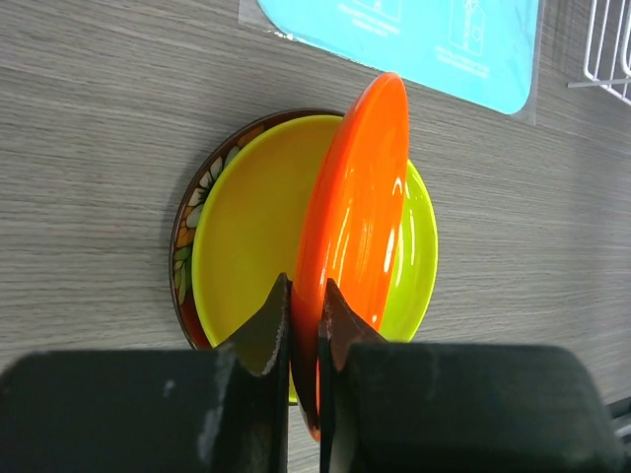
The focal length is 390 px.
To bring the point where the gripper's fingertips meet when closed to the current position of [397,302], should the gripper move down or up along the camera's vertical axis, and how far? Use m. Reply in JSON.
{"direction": "down", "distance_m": 0.021}

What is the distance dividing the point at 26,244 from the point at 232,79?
4.69 inches

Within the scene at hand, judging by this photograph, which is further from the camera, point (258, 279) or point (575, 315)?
point (575, 315)

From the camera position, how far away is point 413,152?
0.856 ft

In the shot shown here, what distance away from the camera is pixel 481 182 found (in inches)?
11.78

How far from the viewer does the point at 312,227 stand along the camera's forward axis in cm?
11.3

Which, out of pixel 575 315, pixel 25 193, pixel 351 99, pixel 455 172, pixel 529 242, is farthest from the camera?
pixel 575 315

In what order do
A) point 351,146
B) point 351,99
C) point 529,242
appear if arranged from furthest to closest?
point 529,242, point 351,99, point 351,146

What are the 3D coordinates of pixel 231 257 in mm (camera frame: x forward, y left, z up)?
(179, 39, -9)

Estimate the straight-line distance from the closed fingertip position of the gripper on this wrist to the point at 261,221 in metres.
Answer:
0.051

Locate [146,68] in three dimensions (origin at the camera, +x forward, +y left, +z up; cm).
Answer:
(17.5, 7.8, 7.8)

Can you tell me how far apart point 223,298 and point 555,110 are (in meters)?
0.338

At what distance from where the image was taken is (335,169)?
0.116m

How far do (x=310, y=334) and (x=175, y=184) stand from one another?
11.4 centimetres

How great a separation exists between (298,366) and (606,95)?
1.475 feet

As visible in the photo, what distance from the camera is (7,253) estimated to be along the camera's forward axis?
15.4 cm

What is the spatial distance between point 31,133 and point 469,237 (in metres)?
0.276

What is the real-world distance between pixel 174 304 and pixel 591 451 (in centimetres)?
16.8

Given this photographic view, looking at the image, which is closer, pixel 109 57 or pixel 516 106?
pixel 109 57

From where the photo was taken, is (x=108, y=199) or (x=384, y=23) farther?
(x=384, y=23)

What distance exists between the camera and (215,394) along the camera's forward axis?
0.110 ft

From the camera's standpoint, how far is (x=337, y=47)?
8.84 inches

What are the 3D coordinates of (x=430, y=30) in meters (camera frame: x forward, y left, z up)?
(0.260, -0.077, 0.142)

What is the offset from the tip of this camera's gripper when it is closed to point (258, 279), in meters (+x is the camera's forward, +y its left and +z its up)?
(0.038, 0.025, -0.001)

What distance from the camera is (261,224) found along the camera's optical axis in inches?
7.35

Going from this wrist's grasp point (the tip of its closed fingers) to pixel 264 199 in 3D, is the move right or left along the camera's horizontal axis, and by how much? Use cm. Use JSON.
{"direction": "left", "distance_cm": 2.1}

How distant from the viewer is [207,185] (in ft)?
0.575
